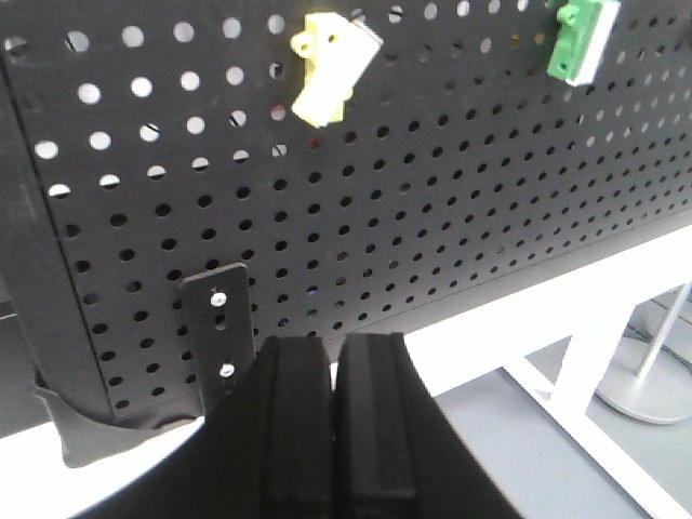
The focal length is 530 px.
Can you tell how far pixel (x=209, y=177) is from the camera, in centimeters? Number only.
20.5

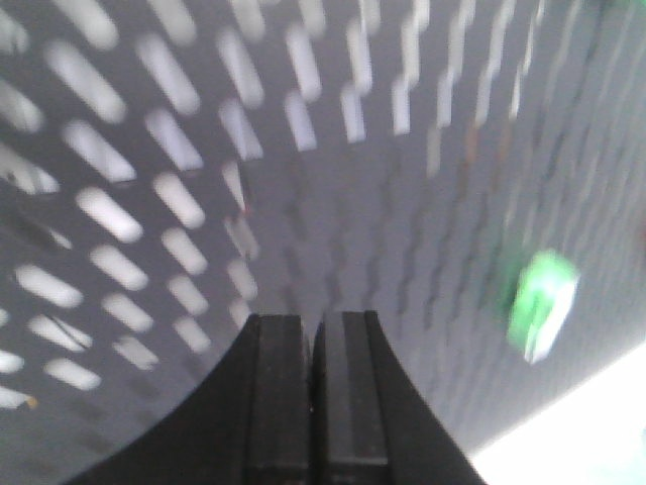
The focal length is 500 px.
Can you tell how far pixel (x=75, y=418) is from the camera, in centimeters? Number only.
14.0

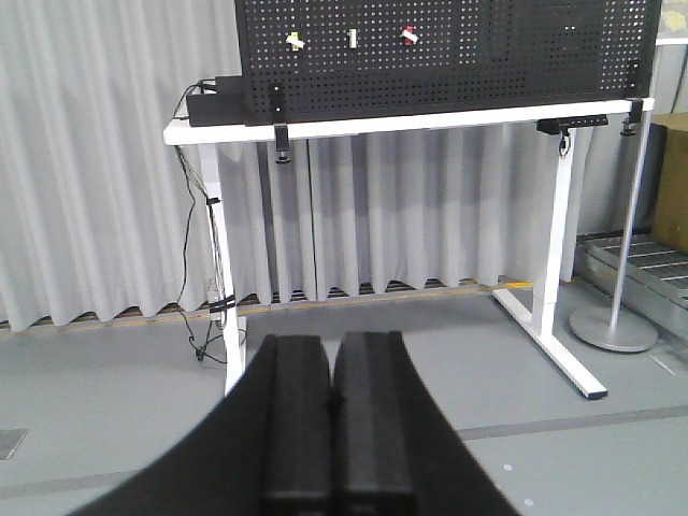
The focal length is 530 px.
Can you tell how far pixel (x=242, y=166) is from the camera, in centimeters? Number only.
190.5

